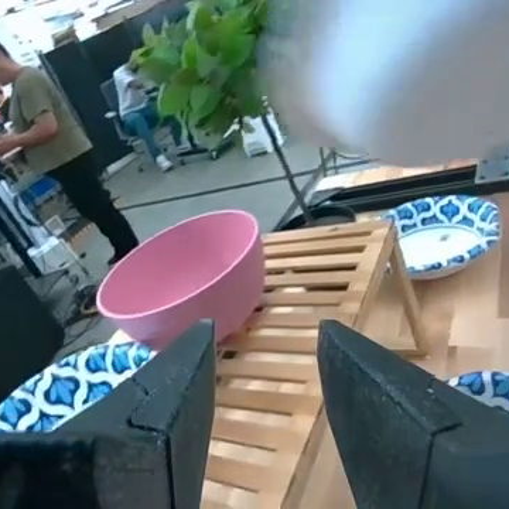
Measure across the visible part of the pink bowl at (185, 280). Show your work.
Actual size ≈ 14.6 cm
Edges: (97, 293), (264, 269)
Apparent size = sqrt((264 - 97)^2 + (293 - 269)^2) = 169 px
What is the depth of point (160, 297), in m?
0.437
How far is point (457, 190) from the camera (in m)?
0.733
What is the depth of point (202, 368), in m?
0.081
